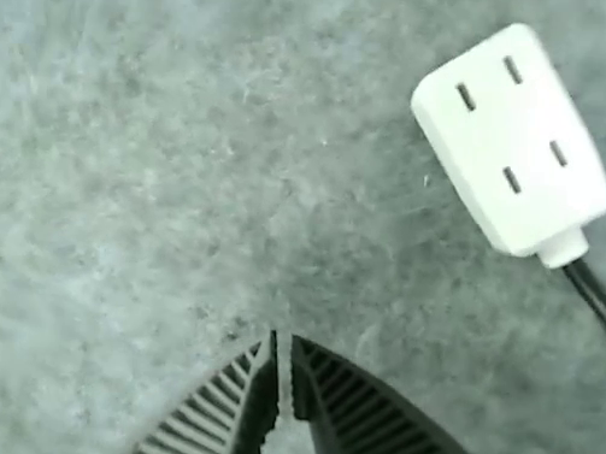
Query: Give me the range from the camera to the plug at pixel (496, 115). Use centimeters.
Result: 11.7
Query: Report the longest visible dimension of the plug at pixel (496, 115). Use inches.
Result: 2.0
